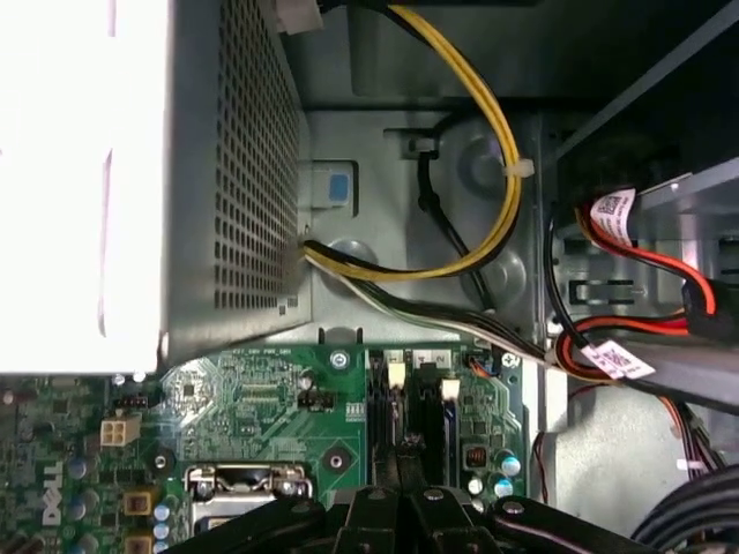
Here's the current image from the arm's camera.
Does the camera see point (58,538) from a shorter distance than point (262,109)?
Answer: nope
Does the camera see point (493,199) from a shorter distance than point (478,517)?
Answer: nope
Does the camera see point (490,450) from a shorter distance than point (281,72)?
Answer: nope
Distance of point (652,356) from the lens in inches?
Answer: Roughly 4.9 inches.
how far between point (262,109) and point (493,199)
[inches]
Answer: About 5.2 inches, straight-line.
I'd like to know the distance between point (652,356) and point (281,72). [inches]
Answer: Looks like 5.2 inches.
